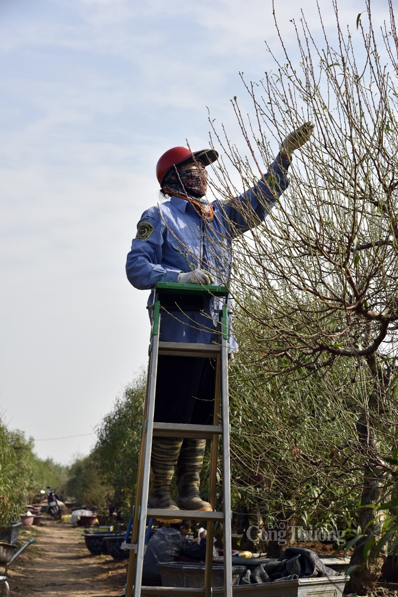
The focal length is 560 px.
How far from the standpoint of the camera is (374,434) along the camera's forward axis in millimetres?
4113

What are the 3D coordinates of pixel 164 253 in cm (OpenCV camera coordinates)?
(-21, -28, 353)

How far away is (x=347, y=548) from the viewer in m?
2.05

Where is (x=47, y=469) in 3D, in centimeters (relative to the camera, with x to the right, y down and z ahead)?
(-1488, 1678, 5522)

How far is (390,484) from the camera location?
2770 mm

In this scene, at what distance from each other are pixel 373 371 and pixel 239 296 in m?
1.71

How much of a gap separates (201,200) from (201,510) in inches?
75.5

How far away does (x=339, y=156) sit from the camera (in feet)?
10.7

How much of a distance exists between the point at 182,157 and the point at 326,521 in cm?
464

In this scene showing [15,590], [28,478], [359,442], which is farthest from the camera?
[28,478]

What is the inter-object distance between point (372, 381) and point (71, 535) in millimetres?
26715

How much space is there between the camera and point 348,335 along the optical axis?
361cm

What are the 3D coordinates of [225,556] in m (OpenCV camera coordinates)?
(0.12, 1.13, 2.47)

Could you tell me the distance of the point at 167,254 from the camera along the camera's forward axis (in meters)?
3.52

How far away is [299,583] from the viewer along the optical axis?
3.77m

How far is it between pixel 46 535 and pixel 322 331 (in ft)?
89.2

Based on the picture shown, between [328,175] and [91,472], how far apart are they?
97.9ft

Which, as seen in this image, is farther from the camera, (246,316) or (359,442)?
(359,442)

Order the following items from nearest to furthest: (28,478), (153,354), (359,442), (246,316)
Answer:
(153,354) → (246,316) → (359,442) → (28,478)

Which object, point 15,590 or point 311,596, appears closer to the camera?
point 311,596

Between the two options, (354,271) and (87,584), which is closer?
(354,271)

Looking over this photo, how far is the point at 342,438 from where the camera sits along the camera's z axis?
4.48 meters

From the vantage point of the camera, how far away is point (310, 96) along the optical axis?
10.8 ft
